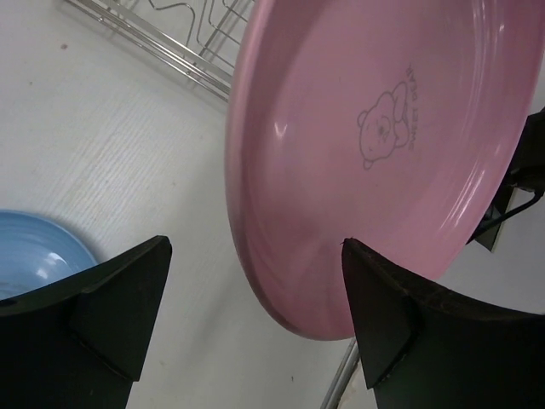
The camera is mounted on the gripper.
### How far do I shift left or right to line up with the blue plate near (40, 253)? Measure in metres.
0.234 metres left

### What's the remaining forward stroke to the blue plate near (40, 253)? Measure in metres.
Approx. 0.101 metres

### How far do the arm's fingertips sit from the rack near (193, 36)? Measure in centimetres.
Approx. 35.9 centimetres

